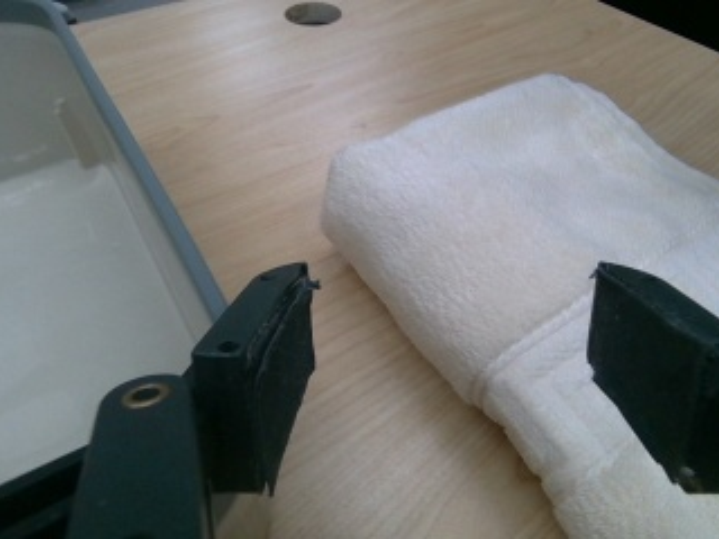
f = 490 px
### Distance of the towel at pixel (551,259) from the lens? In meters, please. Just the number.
0.174

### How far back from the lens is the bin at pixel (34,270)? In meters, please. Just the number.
0.238

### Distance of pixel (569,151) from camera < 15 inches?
yes

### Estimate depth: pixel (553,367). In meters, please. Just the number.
0.154

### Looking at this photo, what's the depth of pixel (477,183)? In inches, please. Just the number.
7.6

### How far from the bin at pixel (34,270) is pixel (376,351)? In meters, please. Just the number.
0.164

